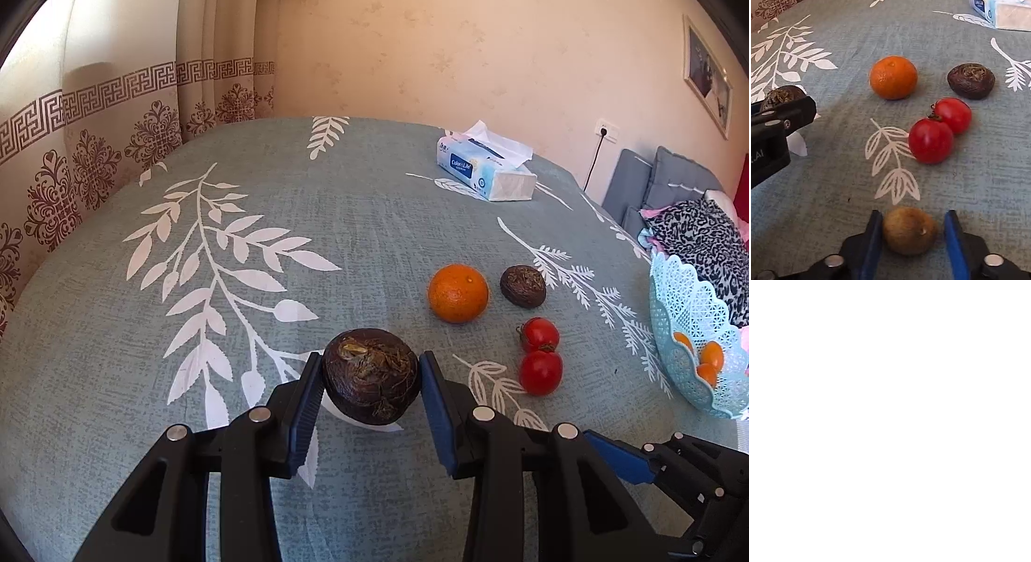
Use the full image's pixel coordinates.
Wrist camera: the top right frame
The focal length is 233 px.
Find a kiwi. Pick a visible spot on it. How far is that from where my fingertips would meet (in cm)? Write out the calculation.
Where the fingertips would meet: pixel (913, 224), depth ~ 12.9 cm
Kiwi: pixel (910, 231), depth ~ 10.6 cm
Forward = object depth - fingertip depth = 10.6 - 12.9 = -2.3 cm
Right of the fingertips ~ -0.1 cm
Down from the fingertips ~ -0.3 cm
Total distance = sqrt(forward**2 + right**2 + down**2) = sqrt((-2.3)**2 + (-0.1)**2 + (-0.3)**2) = 2.3 cm
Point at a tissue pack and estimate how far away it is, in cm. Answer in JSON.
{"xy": [1008, 5], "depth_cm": 25.0}
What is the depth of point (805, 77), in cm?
23.3
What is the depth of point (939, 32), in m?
0.27
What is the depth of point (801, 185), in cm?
14.9
